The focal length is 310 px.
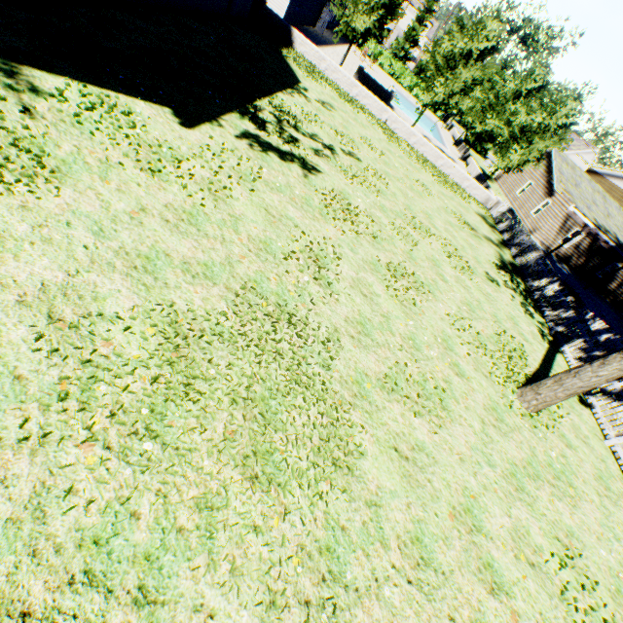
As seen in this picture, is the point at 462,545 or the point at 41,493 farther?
the point at 462,545

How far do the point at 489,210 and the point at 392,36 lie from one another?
59.5 meters

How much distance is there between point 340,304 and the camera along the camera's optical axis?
666cm

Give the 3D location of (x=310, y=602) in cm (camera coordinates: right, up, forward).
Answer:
(-2, -308, 330)

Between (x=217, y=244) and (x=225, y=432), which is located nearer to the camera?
(x=225, y=432)

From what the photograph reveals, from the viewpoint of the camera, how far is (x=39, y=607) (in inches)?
93.5

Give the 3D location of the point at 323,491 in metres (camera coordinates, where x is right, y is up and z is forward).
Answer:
(0.16, -2.35, 4.08)

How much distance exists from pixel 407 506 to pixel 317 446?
1678mm

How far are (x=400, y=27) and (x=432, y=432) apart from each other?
259 feet

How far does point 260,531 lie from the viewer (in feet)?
11.2

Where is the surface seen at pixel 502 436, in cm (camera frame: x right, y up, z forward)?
(430, -281, 700)

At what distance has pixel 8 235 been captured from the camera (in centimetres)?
386

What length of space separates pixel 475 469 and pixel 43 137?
9.41 metres

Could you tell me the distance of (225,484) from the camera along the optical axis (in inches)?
139

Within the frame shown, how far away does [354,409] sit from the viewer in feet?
16.8

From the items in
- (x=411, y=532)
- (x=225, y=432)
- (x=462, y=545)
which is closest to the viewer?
(x=225, y=432)

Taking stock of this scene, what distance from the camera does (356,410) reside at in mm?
5184

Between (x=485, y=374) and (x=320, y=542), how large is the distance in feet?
21.3

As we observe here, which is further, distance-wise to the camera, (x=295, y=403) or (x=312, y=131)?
(x=312, y=131)

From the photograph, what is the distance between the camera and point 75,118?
5680 mm

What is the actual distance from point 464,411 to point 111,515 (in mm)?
6508

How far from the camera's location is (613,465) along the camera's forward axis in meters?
9.16

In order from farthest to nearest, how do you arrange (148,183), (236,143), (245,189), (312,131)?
(312,131) → (236,143) → (245,189) → (148,183)
